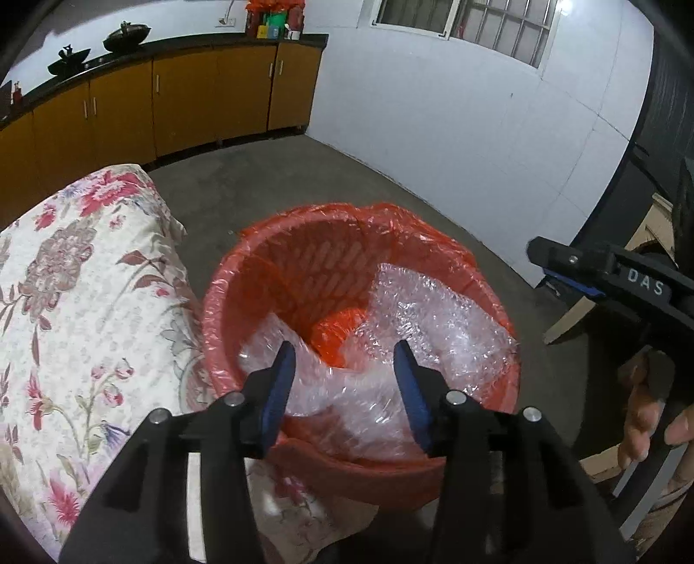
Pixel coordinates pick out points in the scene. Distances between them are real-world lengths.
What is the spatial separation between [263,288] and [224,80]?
163.6 centimetres

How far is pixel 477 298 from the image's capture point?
0.27 metres

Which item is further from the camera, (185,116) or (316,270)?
(185,116)

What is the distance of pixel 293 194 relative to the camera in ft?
4.09

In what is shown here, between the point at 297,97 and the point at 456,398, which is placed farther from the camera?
the point at 297,97

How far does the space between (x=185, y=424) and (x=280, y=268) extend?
206mm

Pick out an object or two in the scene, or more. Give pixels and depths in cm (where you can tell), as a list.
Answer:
- pale wooden leg [573,317]: 78.0 cm
- red bin [304,260]: 29.1 cm
- floral cloth [78,304]

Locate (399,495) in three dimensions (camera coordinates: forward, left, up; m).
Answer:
(0.118, -0.032, -0.125)

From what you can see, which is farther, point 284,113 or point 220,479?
point 284,113

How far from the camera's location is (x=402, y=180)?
149.8 cm

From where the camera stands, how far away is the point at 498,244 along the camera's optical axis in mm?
1222

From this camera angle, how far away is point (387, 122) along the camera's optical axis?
1.37 m

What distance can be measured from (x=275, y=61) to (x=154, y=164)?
39.70 inches

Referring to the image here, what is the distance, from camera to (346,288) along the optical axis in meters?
0.35

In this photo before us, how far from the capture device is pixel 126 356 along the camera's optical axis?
134mm

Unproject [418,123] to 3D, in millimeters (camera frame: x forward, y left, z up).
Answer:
(1237, -404, 875)

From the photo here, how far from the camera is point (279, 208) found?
1.15 metres

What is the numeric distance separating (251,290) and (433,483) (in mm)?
204
